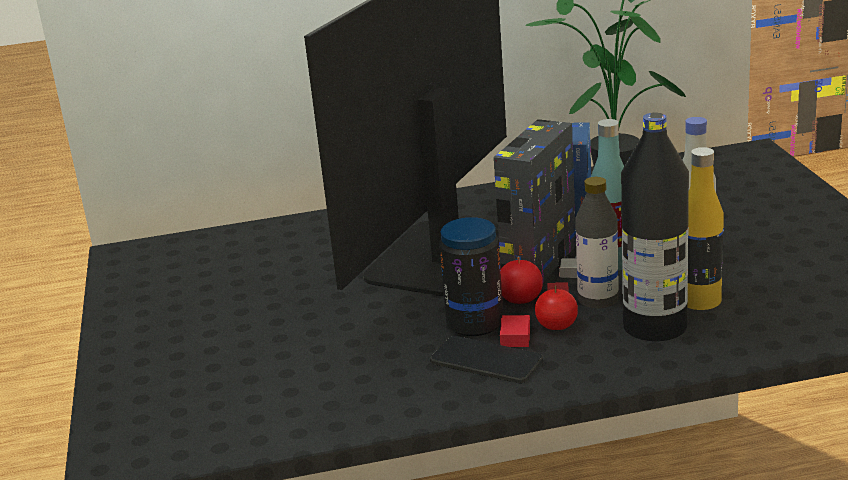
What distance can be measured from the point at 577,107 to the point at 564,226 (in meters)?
0.305

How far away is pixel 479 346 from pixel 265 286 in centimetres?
40.6

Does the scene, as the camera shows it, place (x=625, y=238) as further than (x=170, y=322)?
No

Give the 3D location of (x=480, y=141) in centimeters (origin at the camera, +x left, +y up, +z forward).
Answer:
(-9.4, 16.4, 203.3)

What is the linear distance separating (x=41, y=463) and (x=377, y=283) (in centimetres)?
126.0

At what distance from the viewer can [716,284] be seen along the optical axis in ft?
5.658

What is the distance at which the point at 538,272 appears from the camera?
177.7 centimetres

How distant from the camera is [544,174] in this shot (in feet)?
5.870

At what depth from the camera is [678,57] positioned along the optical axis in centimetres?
230.1

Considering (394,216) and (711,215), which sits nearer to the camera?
(711,215)

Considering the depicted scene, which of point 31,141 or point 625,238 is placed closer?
point 625,238

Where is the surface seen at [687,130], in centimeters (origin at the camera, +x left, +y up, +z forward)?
(-38.2, 15.9, 176.6)

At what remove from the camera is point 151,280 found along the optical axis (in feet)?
6.450

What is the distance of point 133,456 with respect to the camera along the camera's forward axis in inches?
60.25

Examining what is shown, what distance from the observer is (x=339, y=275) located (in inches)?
65.55

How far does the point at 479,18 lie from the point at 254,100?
17.92 inches

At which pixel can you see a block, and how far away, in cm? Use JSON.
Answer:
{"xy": [515, 331], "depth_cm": 168.4}

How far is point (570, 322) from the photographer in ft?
5.578
